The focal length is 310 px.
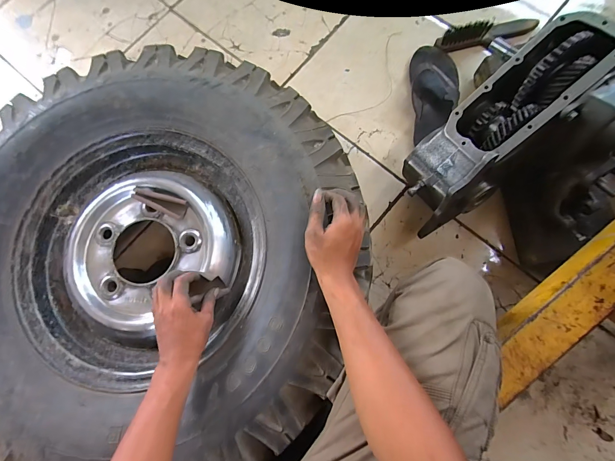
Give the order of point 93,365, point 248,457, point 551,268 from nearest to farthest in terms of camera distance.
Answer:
1. point 248,457
2. point 93,365
3. point 551,268

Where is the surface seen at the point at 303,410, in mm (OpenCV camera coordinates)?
(-7, 264, 452)

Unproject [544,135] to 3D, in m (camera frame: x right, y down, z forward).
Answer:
(0.396, -0.159, 0.517)

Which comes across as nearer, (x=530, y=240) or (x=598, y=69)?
(x=598, y=69)

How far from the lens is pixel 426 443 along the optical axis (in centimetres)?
30.2

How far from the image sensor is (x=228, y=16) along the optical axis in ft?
2.58

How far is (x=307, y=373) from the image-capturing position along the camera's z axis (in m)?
0.46

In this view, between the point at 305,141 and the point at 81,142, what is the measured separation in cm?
40.4

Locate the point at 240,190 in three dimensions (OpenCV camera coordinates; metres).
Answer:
(-0.120, -0.072, 0.550)

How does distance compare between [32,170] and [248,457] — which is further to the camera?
[32,170]

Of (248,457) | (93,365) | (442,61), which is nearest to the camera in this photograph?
(248,457)

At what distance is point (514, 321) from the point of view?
0.50m

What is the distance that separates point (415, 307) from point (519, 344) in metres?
0.19

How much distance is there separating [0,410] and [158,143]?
0.47 m

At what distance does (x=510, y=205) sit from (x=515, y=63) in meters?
0.27

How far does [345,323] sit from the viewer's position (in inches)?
15.49

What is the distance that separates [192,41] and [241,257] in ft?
1.96

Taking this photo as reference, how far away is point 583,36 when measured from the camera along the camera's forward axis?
456 mm

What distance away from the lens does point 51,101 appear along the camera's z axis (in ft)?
1.80

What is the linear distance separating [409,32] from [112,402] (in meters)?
0.95

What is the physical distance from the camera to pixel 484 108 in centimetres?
54.4

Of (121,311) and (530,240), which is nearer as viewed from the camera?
(121,311)

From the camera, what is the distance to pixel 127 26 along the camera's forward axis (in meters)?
0.80
